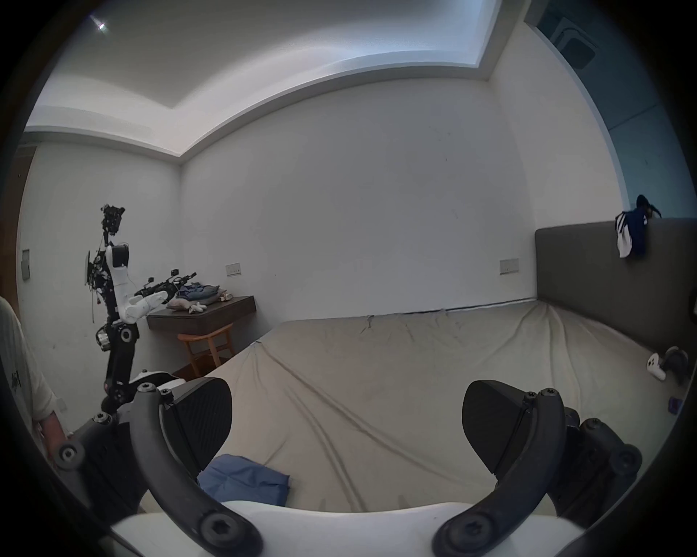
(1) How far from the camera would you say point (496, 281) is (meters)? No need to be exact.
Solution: 1.23 meters
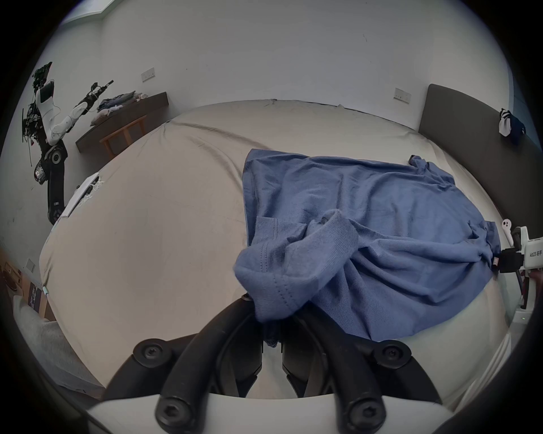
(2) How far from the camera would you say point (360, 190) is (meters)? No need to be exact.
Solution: 0.24 meters
